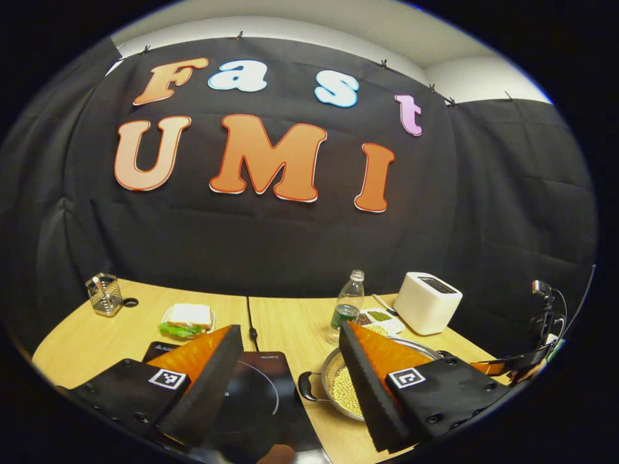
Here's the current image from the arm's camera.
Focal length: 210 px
Point column 206, row 331 and point column 288, row 198: which of them is farther from the lens? -> point column 288, row 198
Judge whether point column 169, row 179 lies more than 1000 millimeters away from the camera. True or false? -> false
Camera distance of point column 232, row 220 (millimetres)? Just the number. -> 613
Verify: point column 213, row 350 has smaller depth from the camera than point column 241, row 379. True or false? -> true
please estimate depth for point column 305, row 98
(in millimetres) Just the number. -> 624
What distance separates point column 288, row 198 from point column 206, row 331 (millimetres)? Just the number. -> 499
